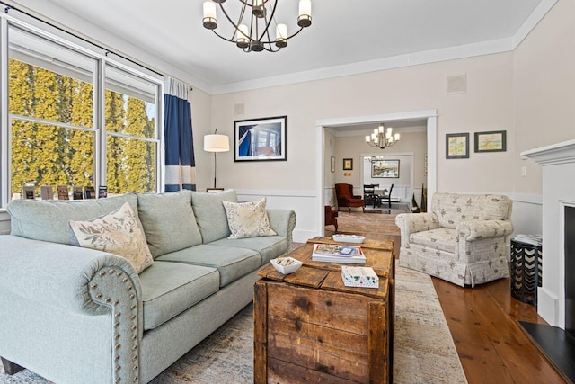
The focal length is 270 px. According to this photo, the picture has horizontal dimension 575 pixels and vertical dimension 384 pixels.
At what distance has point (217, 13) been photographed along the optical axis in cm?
305

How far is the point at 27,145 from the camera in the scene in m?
2.76

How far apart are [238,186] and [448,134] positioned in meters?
3.50

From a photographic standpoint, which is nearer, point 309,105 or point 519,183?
point 519,183

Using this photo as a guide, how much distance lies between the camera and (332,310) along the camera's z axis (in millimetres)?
1184

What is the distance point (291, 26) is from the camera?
3262 millimetres

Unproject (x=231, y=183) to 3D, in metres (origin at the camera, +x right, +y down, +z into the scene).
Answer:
(-1.07, -0.15, 5.20)

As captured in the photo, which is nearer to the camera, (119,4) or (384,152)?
(119,4)

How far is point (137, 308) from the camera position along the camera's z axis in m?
1.23

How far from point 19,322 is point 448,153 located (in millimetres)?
4460

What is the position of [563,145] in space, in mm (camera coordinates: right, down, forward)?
(1674, -283, 1657)

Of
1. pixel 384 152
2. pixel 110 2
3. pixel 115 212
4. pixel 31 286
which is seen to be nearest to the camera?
pixel 31 286

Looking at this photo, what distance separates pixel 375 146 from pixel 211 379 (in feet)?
26.8

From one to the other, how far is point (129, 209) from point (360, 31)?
10.5 ft

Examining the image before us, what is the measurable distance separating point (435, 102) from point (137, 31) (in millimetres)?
4014

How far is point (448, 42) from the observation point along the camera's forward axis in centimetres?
361

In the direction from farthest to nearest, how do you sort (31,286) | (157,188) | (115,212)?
1. (157,188)
2. (115,212)
3. (31,286)

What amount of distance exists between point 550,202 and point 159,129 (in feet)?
15.4

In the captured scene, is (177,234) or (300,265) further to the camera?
(177,234)

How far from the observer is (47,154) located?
2.92m

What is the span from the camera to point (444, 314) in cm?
212

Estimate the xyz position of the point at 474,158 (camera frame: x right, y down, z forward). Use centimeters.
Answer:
(250, -44, 365)

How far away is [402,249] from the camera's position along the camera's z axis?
3232 mm
